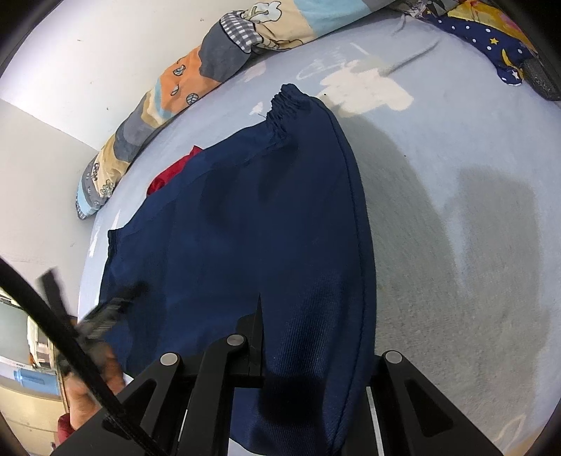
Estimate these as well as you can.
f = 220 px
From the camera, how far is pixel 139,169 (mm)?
About 579 mm.
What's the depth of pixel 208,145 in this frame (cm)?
34.1 cm, roughly.
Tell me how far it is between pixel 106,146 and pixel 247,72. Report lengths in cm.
It's about 66.4 cm.
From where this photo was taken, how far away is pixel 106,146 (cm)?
61.3 cm, roughly.
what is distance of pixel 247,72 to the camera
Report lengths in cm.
39.3 cm or so.
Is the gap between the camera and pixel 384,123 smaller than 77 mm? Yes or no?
no
